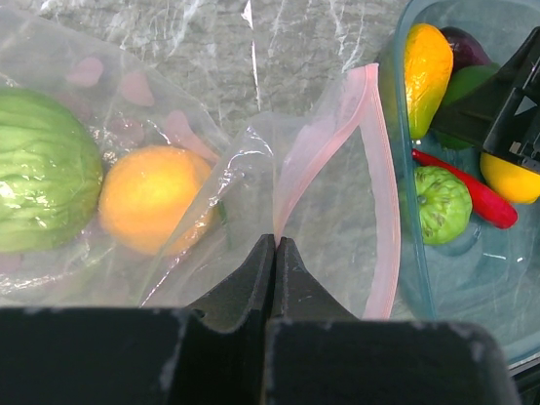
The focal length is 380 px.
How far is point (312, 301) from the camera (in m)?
0.085
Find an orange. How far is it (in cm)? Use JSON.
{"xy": [150, 197], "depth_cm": 24.3}
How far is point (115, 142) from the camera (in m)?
0.295
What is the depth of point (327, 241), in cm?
37.3
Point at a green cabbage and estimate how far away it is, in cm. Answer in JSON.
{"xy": [33, 182], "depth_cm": 21.5}
